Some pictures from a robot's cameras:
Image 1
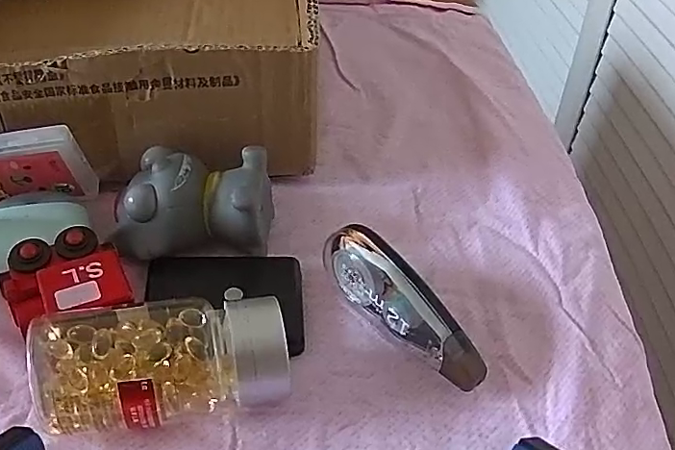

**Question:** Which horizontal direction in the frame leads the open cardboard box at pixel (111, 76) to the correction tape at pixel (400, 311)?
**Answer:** right

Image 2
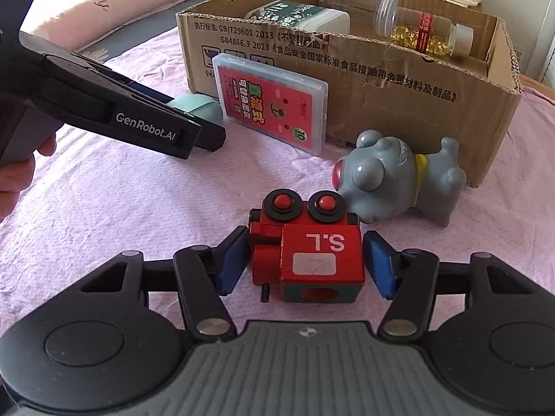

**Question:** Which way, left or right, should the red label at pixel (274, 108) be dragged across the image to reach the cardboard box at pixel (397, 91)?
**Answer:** right

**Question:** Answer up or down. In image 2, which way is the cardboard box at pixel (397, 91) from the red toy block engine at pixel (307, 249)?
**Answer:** up

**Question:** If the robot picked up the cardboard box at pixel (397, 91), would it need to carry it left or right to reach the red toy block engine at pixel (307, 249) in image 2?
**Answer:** left

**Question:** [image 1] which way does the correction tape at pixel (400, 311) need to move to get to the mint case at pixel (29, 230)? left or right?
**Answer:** left

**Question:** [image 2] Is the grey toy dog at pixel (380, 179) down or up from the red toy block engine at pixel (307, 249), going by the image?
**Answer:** up

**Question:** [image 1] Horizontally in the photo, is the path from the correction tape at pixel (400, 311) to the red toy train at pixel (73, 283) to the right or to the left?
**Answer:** left

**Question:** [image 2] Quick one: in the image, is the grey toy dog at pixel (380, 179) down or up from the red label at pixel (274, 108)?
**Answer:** down

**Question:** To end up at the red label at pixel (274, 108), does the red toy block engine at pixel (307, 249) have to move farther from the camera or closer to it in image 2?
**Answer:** farther

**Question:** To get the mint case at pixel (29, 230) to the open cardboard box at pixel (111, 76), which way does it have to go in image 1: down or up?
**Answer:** up

